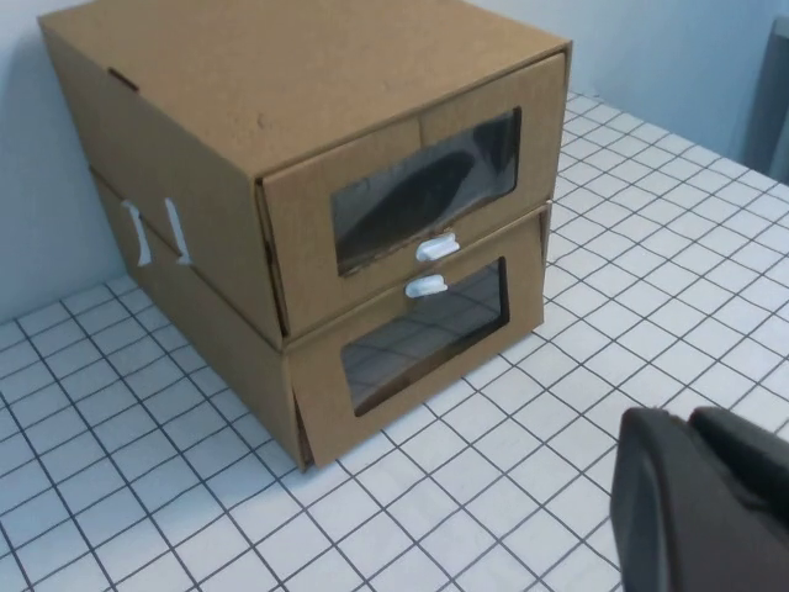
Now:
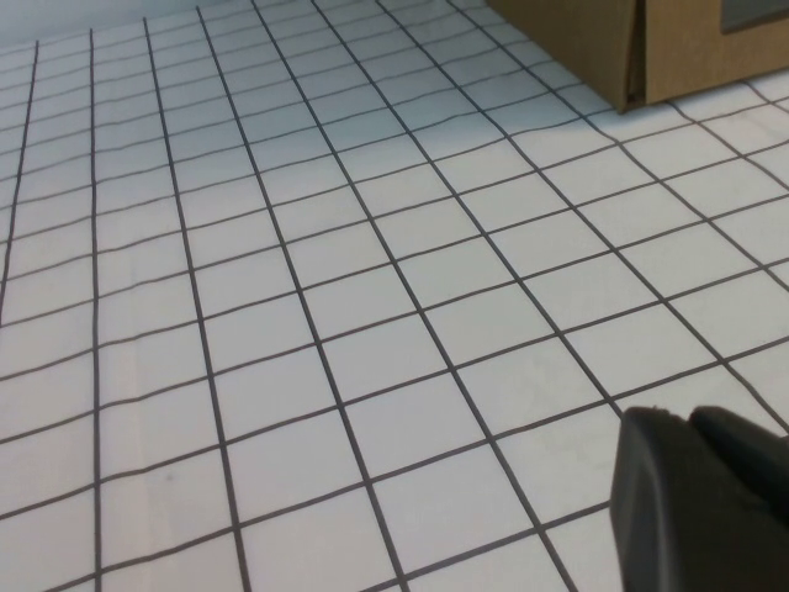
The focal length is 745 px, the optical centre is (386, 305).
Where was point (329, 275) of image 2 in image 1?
out of view
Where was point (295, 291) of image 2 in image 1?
out of view
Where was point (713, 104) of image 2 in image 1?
[362, 454]
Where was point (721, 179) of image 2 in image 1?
[372, 536]
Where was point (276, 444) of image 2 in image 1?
out of view
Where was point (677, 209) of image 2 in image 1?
[348, 573]
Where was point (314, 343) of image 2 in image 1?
out of view
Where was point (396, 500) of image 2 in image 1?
out of view
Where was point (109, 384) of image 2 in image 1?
out of view
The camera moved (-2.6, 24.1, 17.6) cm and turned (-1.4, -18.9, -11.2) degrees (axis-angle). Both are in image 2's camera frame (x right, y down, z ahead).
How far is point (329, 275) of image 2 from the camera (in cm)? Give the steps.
Match in image 1: out of view, so can't triangulate
Estimated depth ≈ 36.6 cm
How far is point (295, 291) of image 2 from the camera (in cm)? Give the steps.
Match in image 1: out of view, so can't triangulate
Estimated depth ≈ 36.1 cm
